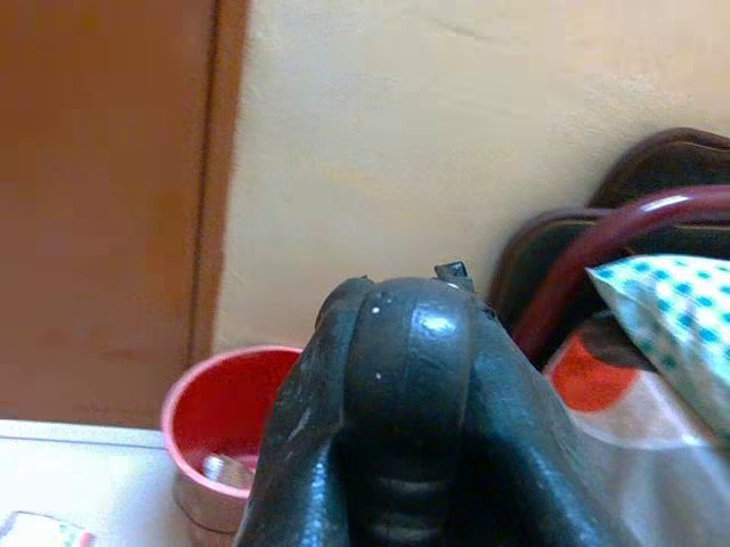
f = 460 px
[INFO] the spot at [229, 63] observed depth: 54.9 cm
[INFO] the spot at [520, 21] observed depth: 55.4 cm
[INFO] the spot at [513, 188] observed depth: 67.4 cm
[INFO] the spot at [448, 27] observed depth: 54.9 cm
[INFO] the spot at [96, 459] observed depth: 83.7 cm
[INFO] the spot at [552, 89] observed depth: 60.5 cm
